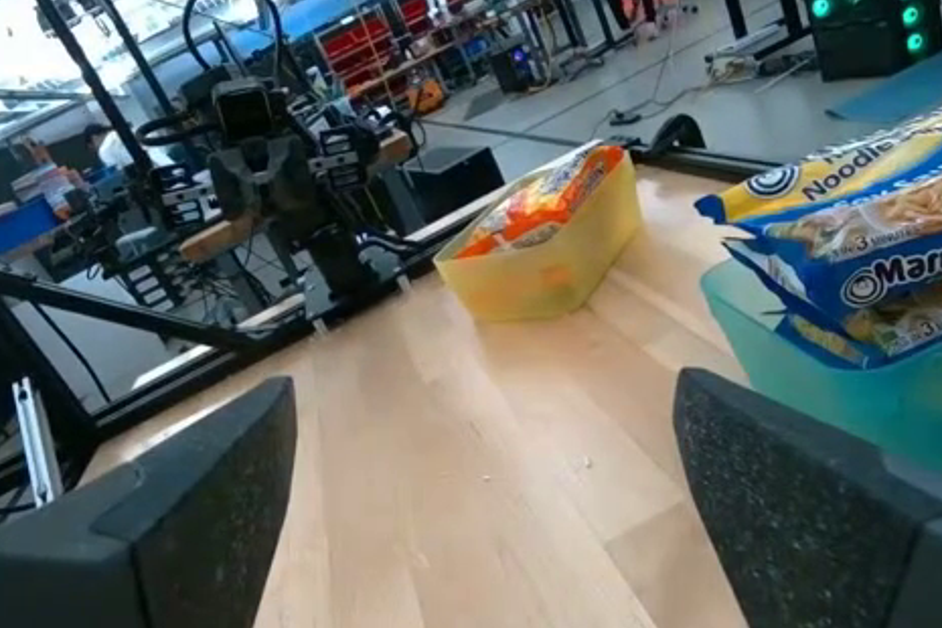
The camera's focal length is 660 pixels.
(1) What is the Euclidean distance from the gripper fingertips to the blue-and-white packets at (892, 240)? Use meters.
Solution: 0.235
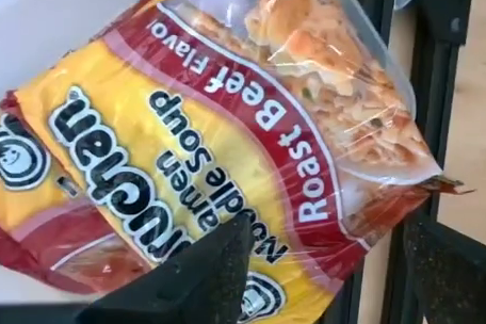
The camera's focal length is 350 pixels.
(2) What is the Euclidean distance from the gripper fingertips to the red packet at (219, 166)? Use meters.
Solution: 0.044
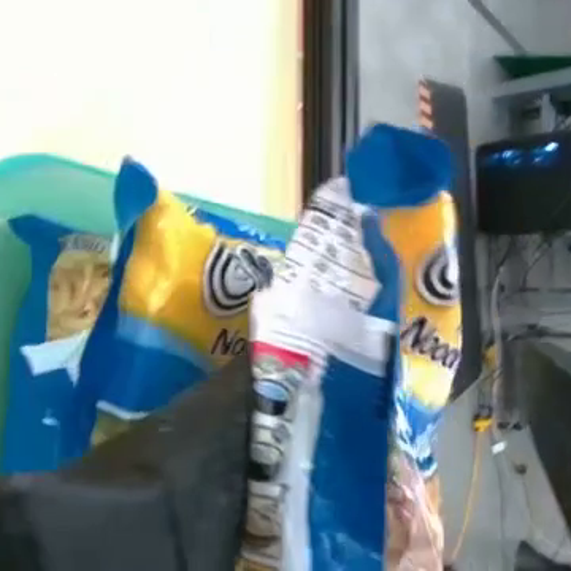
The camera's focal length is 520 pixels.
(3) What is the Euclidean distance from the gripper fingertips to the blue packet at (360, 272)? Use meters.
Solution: 0.024
